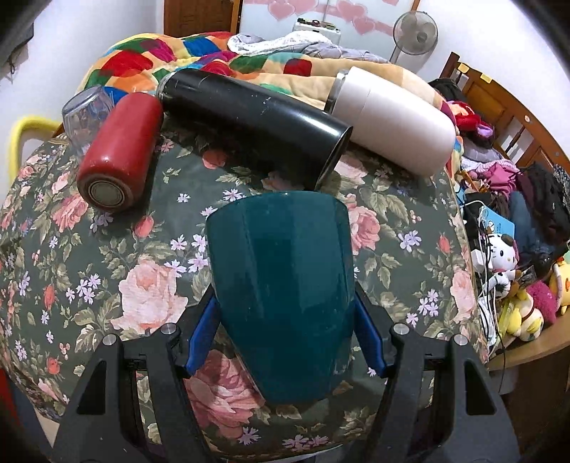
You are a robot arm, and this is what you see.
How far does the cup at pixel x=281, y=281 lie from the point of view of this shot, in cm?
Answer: Close to 7.9 cm.
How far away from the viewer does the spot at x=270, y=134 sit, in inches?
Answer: I'd say 5.7 in.
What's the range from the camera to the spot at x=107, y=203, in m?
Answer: It's roughly 0.126 m from the lens.
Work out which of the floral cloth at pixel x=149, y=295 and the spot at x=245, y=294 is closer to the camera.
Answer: The spot at x=245, y=294 is nearer.
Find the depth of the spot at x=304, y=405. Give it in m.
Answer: Roughly 0.103 m from the viewpoint.
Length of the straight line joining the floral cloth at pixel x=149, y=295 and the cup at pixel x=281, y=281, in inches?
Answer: My estimate is 4.0 in.
